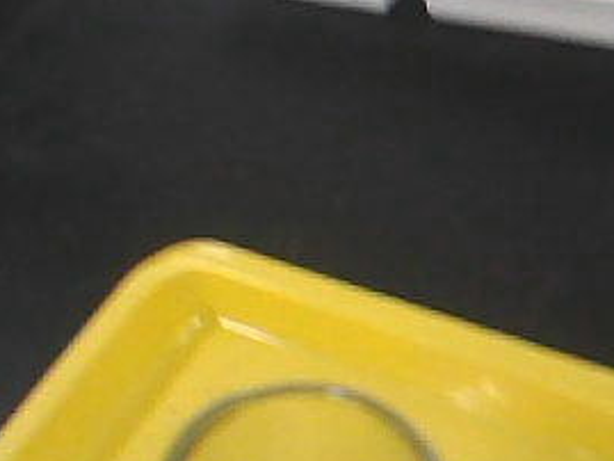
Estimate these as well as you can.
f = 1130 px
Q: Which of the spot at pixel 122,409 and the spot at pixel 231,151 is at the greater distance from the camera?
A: The spot at pixel 231,151
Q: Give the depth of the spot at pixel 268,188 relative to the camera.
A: About 58.5cm
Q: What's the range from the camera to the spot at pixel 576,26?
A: About 57.3cm
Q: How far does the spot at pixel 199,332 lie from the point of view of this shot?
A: About 52.8cm
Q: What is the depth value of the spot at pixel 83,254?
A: About 59.9cm
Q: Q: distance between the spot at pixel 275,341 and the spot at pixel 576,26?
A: About 22.2cm
